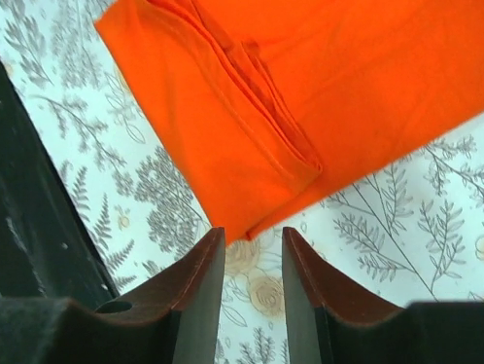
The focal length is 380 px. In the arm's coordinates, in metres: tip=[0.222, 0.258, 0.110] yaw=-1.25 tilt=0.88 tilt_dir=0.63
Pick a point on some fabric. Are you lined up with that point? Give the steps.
Fabric: pixel (262, 60)
Going straight down, the gripper lands at: (306, 211)
Error right in the image ≈ -0.026 m
Error up in the image ≈ 0.092 m
Image right, in the arm's axes = (cos(yaw), sin(yaw)) = (cos(-1.25), sin(-1.25)) = (0.315, -0.949)
Image up, in the arm's axes = (-sin(yaw), cos(yaw)) = (0.949, 0.315)
Move = error right × image right + error up × image up = -0.026 × (0.315, -0.949) + 0.092 × (0.949, 0.315) = (0.079, 0.054) m
Target = tip + move = (0.222, 0.258) + (0.079, 0.054) = (0.301, 0.312) m
Distance to move = √(0.079² + 0.054²) = 0.096 m
Lined up (within 0.02 m)? 0.096 ≥ 0.02, so no
